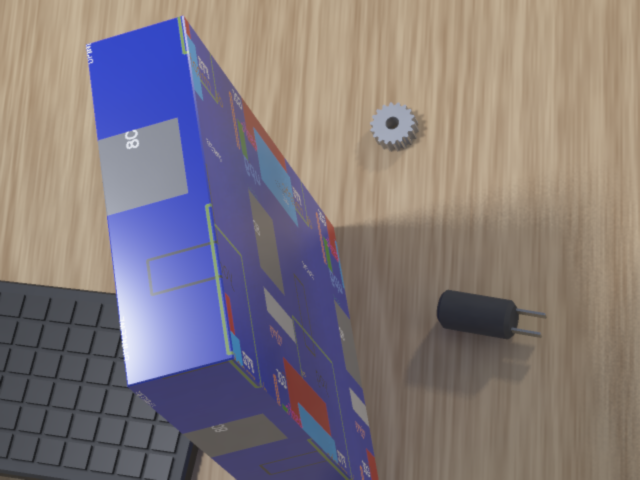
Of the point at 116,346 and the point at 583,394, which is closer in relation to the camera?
the point at 583,394

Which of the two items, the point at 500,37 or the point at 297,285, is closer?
the point at 297,285

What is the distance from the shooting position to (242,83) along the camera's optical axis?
133.4 centimetres

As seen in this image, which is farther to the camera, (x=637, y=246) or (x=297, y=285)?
(x=637, y=246)

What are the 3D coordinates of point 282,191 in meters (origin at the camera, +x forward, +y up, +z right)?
(1.144, 0.028, -0.022)

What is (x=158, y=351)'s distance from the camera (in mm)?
946

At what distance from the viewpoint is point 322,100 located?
1.311 m

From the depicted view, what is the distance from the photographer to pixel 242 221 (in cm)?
102.5

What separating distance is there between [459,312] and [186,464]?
0.646 ft

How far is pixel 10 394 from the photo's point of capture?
1272 millimetres

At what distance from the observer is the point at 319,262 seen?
119.5 centimetres

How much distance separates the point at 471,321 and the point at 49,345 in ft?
0.932

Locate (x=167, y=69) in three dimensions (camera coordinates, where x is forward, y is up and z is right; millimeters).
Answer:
(1007, 88, -79)

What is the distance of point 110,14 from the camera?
1.388m

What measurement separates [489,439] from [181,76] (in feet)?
1.069

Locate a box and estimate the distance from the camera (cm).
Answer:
(223,268), 95.9 cm

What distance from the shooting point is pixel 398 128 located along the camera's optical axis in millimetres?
1272

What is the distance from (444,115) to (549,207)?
10.0 centimetres
